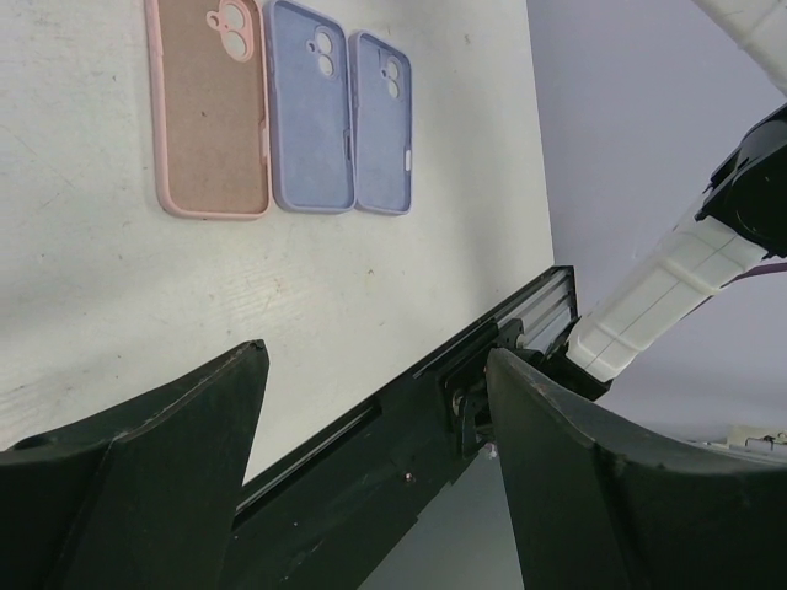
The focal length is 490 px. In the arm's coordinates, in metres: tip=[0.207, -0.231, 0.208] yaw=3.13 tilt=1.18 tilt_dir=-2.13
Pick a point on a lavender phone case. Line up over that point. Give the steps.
Lavender phone case: at (381, 76)
Where the gripper would land: (116, 334)
Error right in the image ≈ 0.212 m
Error up in the image ≈ 0.224 m
Image right, in the arm's axes = (cos(yaw), sin(yaw)) = (cos(3.13), sin(3.13)) = (-1.000, 0.012)
Image up, in the arm's axes = (-sin(yaw), cos(yaw)) = (-0.012, -1.000)
Move = error right * image right + error up * image up = 0.212 * (-1.000, 0.012) + 0.224 * (-0.012, -1.000) = (-0.215, -0.221) m
Goal = tip + move = (0.207, -0.231) + (-0.215, -0.221) = (-0.008, -0.452) m
Distance to move = sqrt((-0.215)^2 + (-0.221)^2) = 0.308 m
Lined up already (within 0.02 m)? 0.308 >= 0.02, so no
